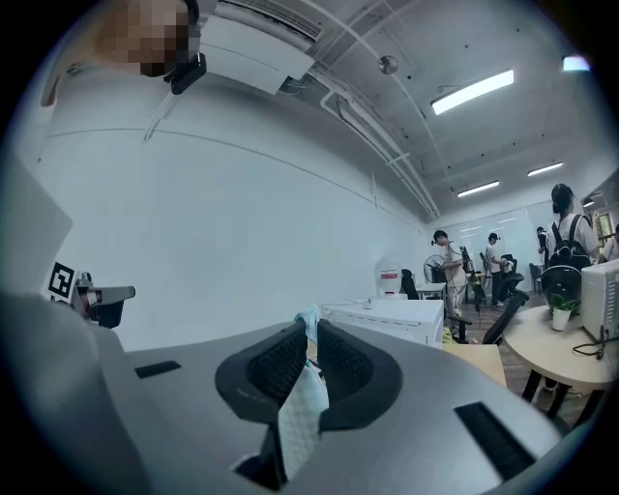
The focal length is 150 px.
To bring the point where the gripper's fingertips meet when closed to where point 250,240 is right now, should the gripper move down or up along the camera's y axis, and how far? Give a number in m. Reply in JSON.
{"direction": "up", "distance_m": 0.105}

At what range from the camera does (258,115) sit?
1.095m

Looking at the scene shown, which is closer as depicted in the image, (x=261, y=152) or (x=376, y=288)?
(x=261, y=152)

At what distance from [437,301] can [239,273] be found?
1.042m

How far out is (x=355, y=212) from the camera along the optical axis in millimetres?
1696

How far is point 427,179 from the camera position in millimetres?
3436

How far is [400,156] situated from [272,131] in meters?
1.802

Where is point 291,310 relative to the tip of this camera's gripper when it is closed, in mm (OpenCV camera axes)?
(-138, 397, 888)

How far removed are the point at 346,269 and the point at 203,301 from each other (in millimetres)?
1209

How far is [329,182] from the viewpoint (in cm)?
150.7

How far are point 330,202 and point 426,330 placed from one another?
52.89 inches

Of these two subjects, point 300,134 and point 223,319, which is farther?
point 300,134

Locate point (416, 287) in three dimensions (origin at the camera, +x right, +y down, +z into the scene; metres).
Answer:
(1.923, 0.728, 2.313)

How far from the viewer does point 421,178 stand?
243.0cm

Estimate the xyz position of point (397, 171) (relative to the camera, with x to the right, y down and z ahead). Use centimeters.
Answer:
(144.1, -129.9, 210.8)

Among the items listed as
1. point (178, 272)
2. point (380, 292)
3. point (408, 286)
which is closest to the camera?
point (178, 272)

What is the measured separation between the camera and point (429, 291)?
1978mm

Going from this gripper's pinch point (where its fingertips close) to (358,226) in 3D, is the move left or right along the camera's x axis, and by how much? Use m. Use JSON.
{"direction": "right", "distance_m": 0.557}

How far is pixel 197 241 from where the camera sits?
718 millimetres

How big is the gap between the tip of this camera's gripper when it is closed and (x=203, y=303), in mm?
865

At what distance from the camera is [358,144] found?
2231 mm

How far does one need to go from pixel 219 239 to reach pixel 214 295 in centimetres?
33.1

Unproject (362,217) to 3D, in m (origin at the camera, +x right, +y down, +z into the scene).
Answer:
(0.636, -0.394, 1.773)

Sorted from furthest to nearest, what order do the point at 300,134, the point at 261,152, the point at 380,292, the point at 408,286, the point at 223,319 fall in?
the point at 408,286, the point at 380,292, the point at 300,134, the point at 261,152, the point at 223,319

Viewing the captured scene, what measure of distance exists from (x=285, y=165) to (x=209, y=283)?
1107 millimetres

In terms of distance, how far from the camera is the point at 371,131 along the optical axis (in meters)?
1.486

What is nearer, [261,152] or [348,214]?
[261,152]
